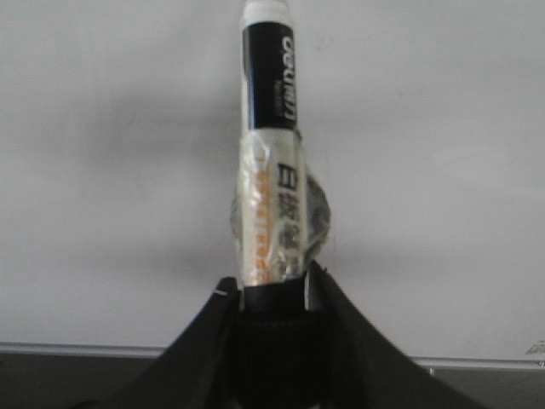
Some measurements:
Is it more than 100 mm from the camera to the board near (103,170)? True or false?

True.

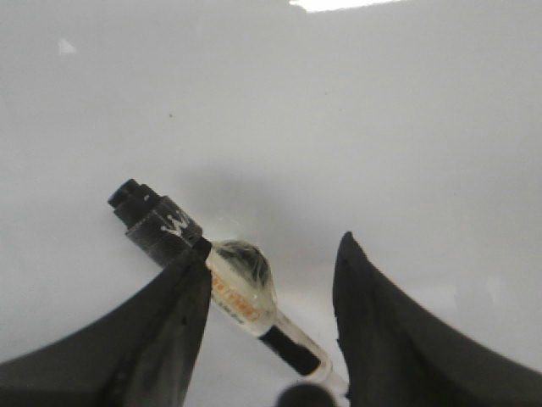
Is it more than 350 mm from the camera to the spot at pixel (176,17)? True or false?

False.

